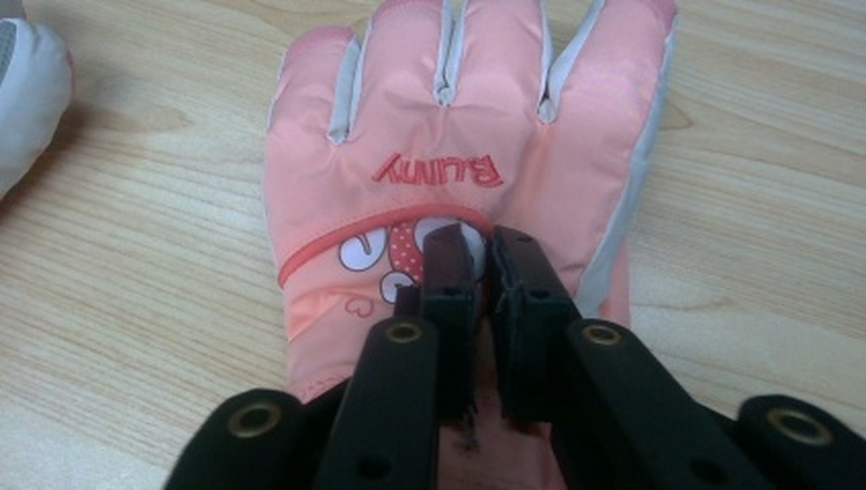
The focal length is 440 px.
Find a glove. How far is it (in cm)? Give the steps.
Location: (438, 129)
Edge pixels: (266, 201), (636, 201)
Span in the image = 636 - 266 = 370 px
True span: about 8.8 cm
Distance = focal length * true span / span in the image = 440 * 8.8 / 370 = 10.5 cm
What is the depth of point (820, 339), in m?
0.13
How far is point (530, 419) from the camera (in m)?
0.08
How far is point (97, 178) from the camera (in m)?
0.14
